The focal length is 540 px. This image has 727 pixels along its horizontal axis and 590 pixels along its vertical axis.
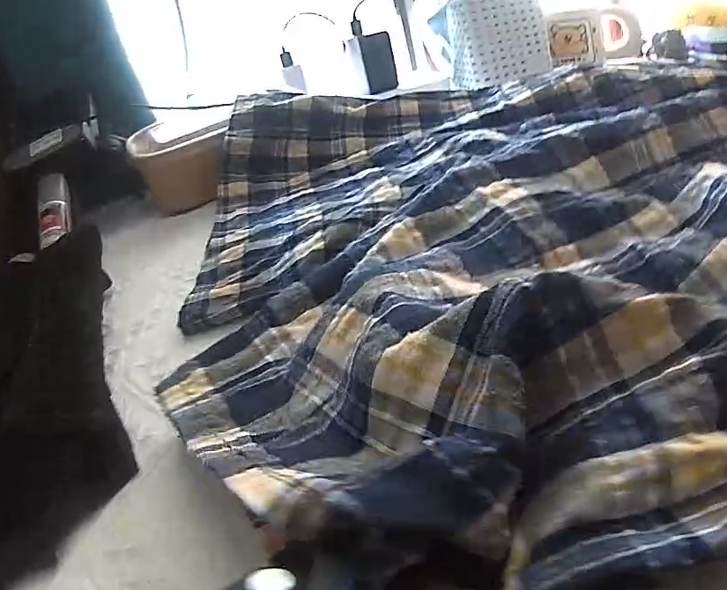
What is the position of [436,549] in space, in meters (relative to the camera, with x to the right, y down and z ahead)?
(0.014, 0.051, 0.099)

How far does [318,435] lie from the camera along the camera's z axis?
13.7 cm

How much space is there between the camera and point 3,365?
23.4cm

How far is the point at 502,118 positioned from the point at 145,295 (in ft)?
0.940

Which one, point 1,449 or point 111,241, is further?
point 111,241

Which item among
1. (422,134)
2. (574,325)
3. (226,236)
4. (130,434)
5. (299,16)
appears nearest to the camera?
(574,325)

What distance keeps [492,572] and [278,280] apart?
7.19 inches

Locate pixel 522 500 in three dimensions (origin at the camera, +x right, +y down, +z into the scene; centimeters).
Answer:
(3.3, 4.3, 10.4)

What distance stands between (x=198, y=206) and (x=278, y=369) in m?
0.324

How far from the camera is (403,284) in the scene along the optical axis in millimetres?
163

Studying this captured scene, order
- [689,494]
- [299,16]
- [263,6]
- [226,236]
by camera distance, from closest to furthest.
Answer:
[689,494] < [226,236] < [299,16] < [263,6]

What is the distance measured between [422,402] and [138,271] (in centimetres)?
29.2

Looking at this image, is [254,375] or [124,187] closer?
[254,375]

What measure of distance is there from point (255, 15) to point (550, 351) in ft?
2.074

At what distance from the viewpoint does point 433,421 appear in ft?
0.382

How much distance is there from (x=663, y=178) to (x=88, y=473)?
28.0cm

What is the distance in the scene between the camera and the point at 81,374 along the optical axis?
0.214 metres

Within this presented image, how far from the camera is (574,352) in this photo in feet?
0.388

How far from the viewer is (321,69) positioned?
560mm

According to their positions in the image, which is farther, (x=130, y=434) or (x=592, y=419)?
(x=130, y=434)

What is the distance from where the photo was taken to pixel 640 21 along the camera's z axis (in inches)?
20.87

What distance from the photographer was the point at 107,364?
25.5 cm

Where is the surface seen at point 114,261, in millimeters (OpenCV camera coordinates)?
(-195, -29, 391)
